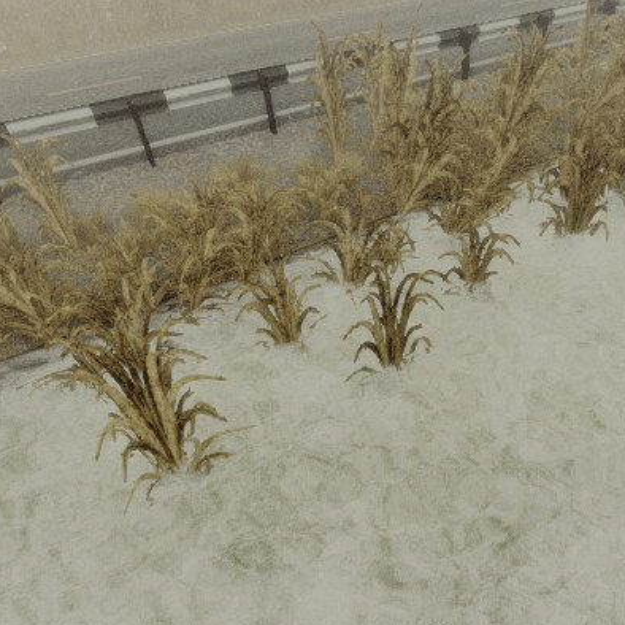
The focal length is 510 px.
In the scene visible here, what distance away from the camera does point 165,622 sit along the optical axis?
367 centimetres

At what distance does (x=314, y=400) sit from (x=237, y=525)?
1394 mm

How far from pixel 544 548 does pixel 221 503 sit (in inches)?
103

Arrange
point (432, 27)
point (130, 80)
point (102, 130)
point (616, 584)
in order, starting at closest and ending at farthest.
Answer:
1. point (616, 584)
2. point (102, 130)
3. point (130, 80)
4. point (432, 27)

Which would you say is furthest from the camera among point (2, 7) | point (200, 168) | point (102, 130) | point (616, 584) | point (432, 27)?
point (2, 7)

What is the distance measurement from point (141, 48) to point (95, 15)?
4736 mm

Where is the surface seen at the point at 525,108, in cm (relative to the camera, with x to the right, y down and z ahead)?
(273, -259, 622)

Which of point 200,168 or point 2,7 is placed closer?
point 200,168

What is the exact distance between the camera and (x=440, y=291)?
614 centimetres

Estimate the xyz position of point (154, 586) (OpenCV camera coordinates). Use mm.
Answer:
(-1142, 2037, 3892)

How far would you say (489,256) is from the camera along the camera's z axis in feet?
16.6

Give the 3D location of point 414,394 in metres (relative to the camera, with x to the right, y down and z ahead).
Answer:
(1.04, 0.82, 4.94)

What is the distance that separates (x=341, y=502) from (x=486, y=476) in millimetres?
1238

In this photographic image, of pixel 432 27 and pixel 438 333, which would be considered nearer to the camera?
pixel 438 333

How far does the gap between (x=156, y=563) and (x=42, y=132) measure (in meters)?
6.10

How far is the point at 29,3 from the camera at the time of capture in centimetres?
1773

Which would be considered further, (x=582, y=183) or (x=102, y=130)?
(x=102, y=130)

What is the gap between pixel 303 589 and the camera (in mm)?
3677

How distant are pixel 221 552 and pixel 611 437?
11.3 feet

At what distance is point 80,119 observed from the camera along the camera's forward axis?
7.54m

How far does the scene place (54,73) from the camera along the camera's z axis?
1213 centimetres

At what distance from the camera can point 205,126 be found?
8.77m

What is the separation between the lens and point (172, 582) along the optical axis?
3.89 metres
